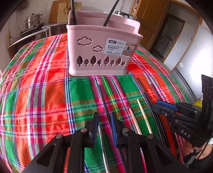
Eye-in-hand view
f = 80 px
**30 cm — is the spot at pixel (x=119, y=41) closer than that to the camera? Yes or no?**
yes

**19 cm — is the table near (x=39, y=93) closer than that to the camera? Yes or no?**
yes

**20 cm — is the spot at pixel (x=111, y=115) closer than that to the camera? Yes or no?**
yes

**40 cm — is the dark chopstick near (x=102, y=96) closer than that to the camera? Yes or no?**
yes

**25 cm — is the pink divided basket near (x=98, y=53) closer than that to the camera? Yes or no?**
yes

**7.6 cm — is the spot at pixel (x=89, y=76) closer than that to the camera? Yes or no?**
no

